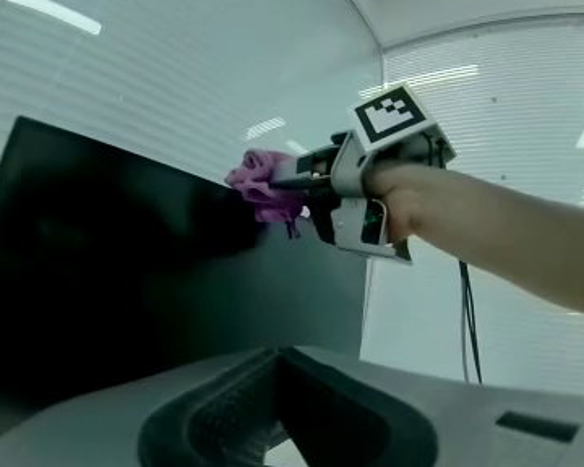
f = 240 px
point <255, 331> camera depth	295 mm
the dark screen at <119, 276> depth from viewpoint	179 mm
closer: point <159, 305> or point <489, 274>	Point <159, 305>
